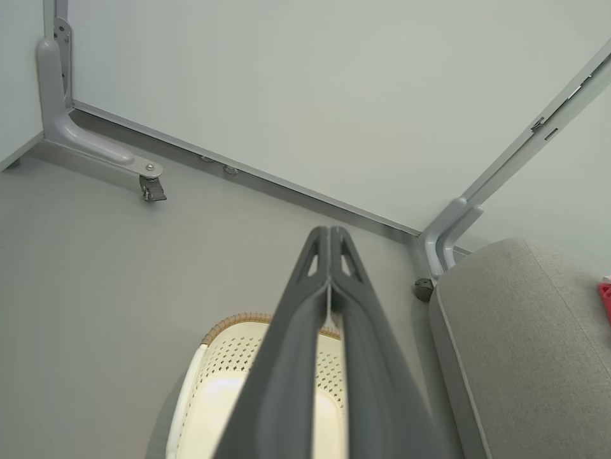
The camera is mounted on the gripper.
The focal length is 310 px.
Q: Less than 30 centimetres between the lens and the surface at [293, 115]? Write 1 for yes and 0 for no.
A: 0
Q: Depth comparison between the surface at [443, 282] and the surface at [330, 220]: which is farther? Tell me briefly.
A: The surface at [330, 220] is further.
Q: From the surface at [323, 60], how far is the surface at [330, 220]? Report lengths in cm. A rough figure will do. Tell me briefly.
A: About 42 centimetres.
Q: Estimate the distance from the camera to the surface at [323, 60]. Report lengths in cm. A rough figure will do. Tell me briefly.
A: 60 centimetres, roughly.
Q: How far away from the viewer does the surface at [187, 109] sit? Report lengths in cm. A rough figure will do. Tell me briefly.
A: Somewhere near 67 centimetres.
